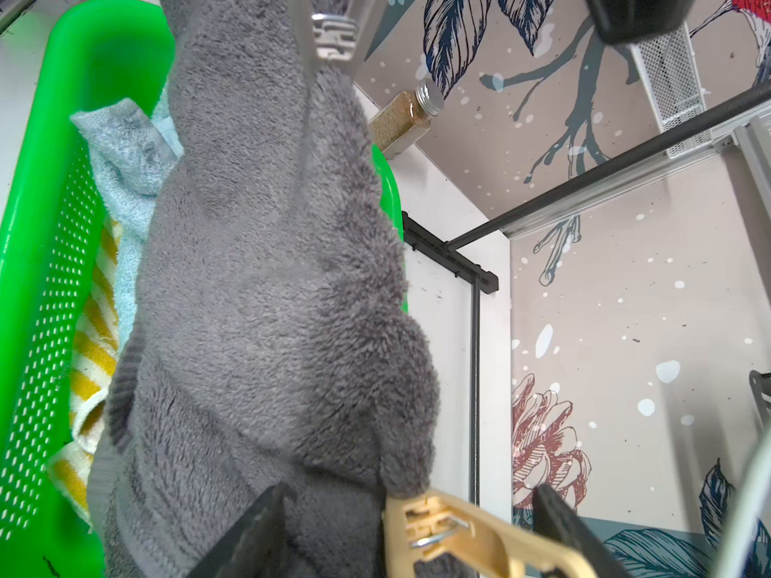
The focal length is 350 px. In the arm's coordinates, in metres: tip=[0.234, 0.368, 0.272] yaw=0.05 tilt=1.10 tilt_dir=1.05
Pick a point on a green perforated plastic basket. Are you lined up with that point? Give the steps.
Green perforated plastic basket: pixel (25, 321)
Where the gripper would land if it went straight down: (412, 502)
Offset right in the picture: about -0.093 m
Offset up in the picture: about 0.065 m
Picture right, in the arm's axes = (cos(yaw), sin(yaw)) = (cos(0.05), sin(0.05)) = (0.999, 0.050)
Picture up, in the arm's axes = (-sin(yaw), cos(yaw)) = (-0.050, 0.999)
Move = offset right * picture right + offset up * picture up = -0.093 * (0.999, 0.050) + 0.065 * (-0.050, 0.999) = (-0.096, 0.060) m
Target = tip + move = (0.234, 0.368) + (-0.096, 0.060) = (0.138, 0.428) m
Distance to move = sqrt((-0.096)^2 + 0.060^2) = 0.113 m
Lined up (within 0.02 m)? 0.113 >= 0.02, so no
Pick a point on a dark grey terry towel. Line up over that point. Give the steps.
Dark grey terry towel: pixel (266, 321)
Where the gripper would land if it went straight down: (412, 502)
Offset right in the picture: about -0.037 m
Offset up in the picture: about 0.046 m
Picture right, in the arm's axes = (cos(yaw), sin(yaw)) = (cos(0.05), sin(0.05)) = (0.999, 0.050)
Picture up, in the arm's axes = (-sin(yaw), cos(yaw)) = (-0.050, 0.999)
Move = offset right * picture right + offset up * picture up = -0.037 * (0.999, 0.050) + 0.046 * (-0.050, 0.999) = (-0.039, 0.044) m
Target = tip + move = (0.234, 0.368) + (-0.039, 0.044) = (0.195, 0.412) m
Distance to move = sqrt((-0.039)^2 + 0.044^2) = 0.059 m
Lined up before moving (within 0.02 m)? 0.059 >= 0.02, so no
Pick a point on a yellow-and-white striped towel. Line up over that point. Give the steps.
Yellow-and-white striped towel: pixel (89, 341)
Where the gripper would land if it went straight down: (412, 502)
Offset right in the picture: about -0.066 m
Offset up in the picture: about 0.072 m
Picture right, in the arm's axes = (cos(yaw), sin(yaw)) = (cos(0.05), sin(0.05)) = (0.999, 0.050)
Picture up, in the arm's axes = (-sin(yaw), cos(yaw)) = (-0.050, 0.999)
Move = offset right * picture right + offset up * picture up = -0.066 * (0.999, 0.050) + 0.072 * (-0.050, 0.999) = (-0.070, 0.069) m
Target = tip + move = (0.234, 0.368) + (-0.070, 0.069) = (0.164, 0.437) m
Distance to move = sqrt((-0.070)^2 + 0.069^2) = 0.098 m
Lined up before moving (within 0.02 m)? 0.098 >= 0.02, so no
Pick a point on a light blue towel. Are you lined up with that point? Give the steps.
Light blue towel: pixel (127, 145)
Where the gripper would land if it went straight down: (412, 502)
Offset right in the picture: about -0.081 m
Offset up in the picture: about 0.158 m
Picture right, in the arm's axes = (cos(yaw), sin(yaw)) = (cos(0.05), sin(0.05)) = (0.999, 0.050)
Picture up, in the arm's axes = (-sin(yaw), cos(yaw)) = (-0.050, 0.999)
Move = offset right * picture right + offset up * picture up = -0.081 * (0.999, 0.050) + 0.158 * (-0.050, 0.999) = (-0.089, 0.154) m
Target = tip + move = (0.234, 0.368) + (-0.089, 0.154) = (0.145, 0.522) m
Distance to move = sqrt((-0.089)^2 + 0.154^2) = 0.178 m
Lined up (within 0.02 m)? 0.178 >= 0.02, so no
